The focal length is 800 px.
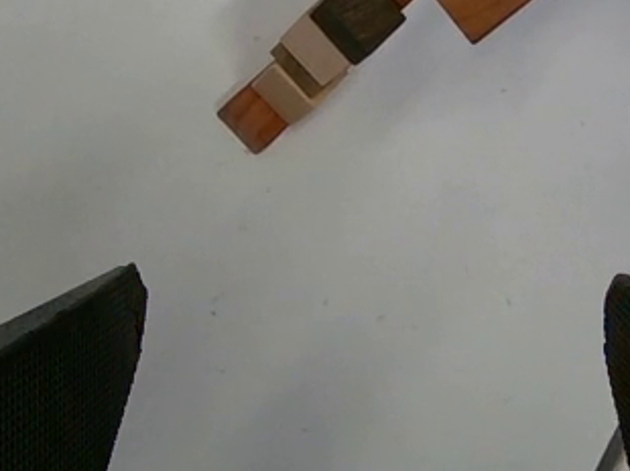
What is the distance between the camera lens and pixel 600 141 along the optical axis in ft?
1.740

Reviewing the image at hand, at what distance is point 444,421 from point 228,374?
0.125 meters

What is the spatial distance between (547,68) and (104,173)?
30.2 cm

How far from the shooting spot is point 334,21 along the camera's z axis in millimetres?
334

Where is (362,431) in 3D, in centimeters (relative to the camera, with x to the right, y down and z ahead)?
(2.5, 10.0, 41.1)

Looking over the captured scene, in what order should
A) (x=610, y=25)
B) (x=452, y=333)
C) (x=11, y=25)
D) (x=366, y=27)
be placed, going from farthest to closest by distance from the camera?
(x=610, y=25) > (x=452, y=333) > (x=11, y=25) > (x=366, y=27)

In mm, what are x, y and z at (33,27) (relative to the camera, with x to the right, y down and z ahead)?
(-130, -97, 380)

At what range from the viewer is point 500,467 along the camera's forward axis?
0.443 meters

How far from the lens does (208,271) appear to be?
0.393m

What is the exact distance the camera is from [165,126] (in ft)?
1.305

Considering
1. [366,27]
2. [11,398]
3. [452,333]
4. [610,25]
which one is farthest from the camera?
[610,25]

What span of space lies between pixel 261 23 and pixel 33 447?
1.154ft

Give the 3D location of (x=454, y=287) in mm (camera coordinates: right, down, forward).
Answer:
(80, 30, 453)

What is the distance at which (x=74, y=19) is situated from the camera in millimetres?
389

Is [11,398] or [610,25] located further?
[610,25]

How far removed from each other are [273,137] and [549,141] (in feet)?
0.661

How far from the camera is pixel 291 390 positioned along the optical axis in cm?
39.9

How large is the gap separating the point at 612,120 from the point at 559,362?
18.1cm

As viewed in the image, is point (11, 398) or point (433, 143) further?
point (433, 143)

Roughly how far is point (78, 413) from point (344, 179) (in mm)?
319

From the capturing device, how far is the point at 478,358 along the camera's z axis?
0.451 m

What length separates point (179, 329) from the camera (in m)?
0.382

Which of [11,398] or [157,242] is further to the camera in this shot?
[157,242]
